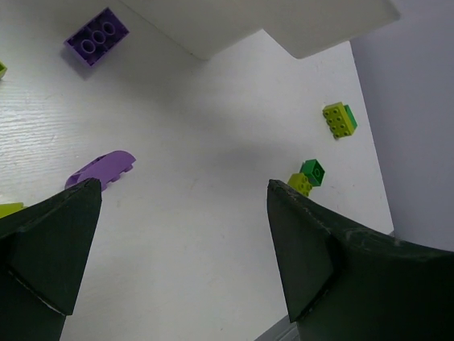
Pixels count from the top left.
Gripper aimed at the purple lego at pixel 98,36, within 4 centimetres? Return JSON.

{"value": false}

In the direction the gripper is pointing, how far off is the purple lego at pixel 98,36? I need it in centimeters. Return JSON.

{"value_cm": 19.4}

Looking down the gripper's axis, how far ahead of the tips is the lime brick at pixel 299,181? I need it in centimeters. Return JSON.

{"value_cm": 18.5}

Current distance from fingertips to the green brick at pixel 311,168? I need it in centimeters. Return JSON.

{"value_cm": 39.7}

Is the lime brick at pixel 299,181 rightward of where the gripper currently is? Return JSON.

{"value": true}

